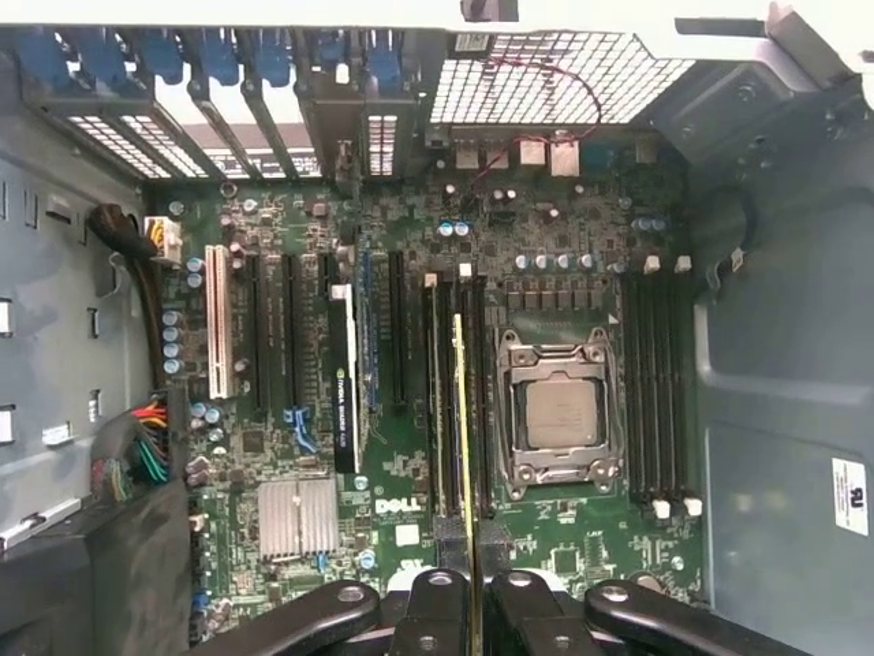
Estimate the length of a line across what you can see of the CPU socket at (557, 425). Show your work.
Actual span ≈ 8.3 cm
Opposite edges: (553, 346), (560, 483)
Apparent span = sqrt((560 - 553)^2 + (483 - 346)^2) = 137 px
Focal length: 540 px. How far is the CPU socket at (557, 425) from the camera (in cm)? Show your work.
Depth = focal length * actual span / apparent span = 540 * 8.3 / 137 = 32.7 cm
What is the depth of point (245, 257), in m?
0.308
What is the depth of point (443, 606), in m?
0.097
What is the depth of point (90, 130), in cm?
22.9
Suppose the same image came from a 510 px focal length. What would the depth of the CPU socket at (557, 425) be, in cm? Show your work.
Depth = focal length * actual span / apparent span = 510 * 8.3 / 137 = 30.9 cm
